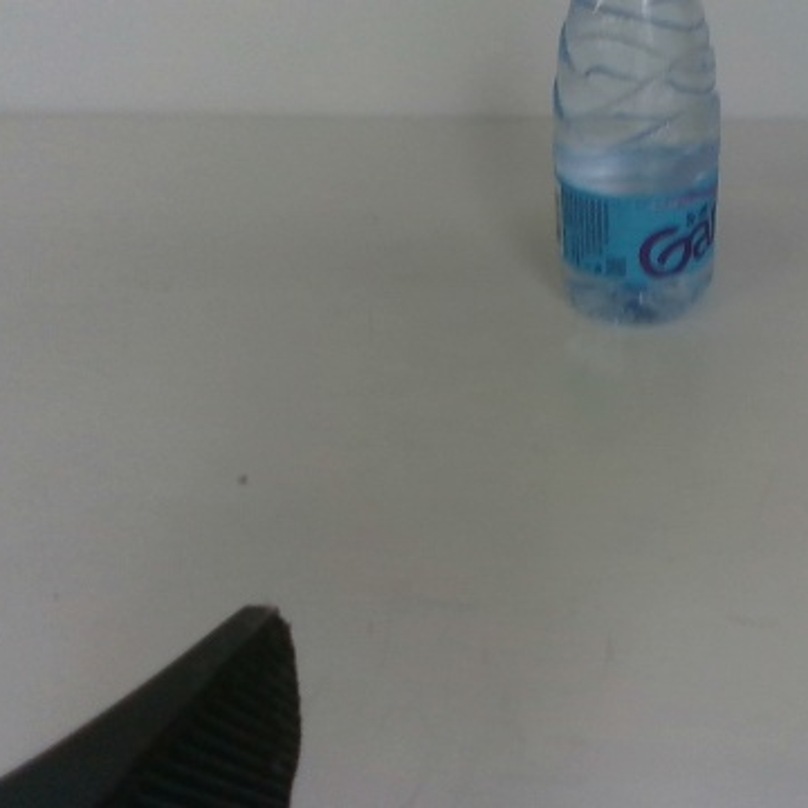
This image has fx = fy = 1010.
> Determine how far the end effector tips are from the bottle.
About 30.0 centimetres from the bottle.
